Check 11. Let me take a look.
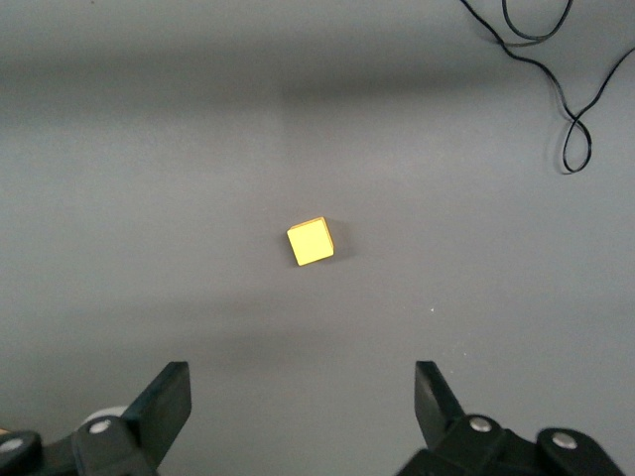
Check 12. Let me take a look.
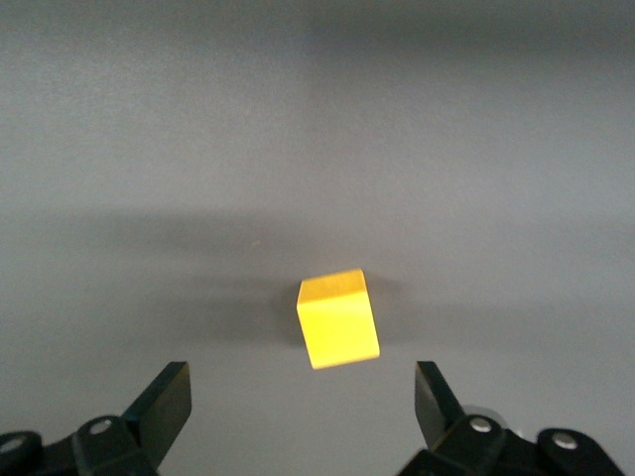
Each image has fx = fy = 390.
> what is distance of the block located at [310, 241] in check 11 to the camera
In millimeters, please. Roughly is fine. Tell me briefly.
Looks like 511 mm.
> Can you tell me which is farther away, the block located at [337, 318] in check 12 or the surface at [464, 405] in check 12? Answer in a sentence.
The surface at [464, 405] in check 12 is deeper.
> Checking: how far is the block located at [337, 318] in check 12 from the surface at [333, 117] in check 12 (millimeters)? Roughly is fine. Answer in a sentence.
That's roughly 145 mm.
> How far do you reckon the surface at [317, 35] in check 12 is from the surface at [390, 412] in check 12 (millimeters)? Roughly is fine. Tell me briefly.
About 309 mm apart.
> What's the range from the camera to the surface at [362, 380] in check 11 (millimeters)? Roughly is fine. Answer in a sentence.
It's 588 mm away.
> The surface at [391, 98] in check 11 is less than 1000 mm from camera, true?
Yes
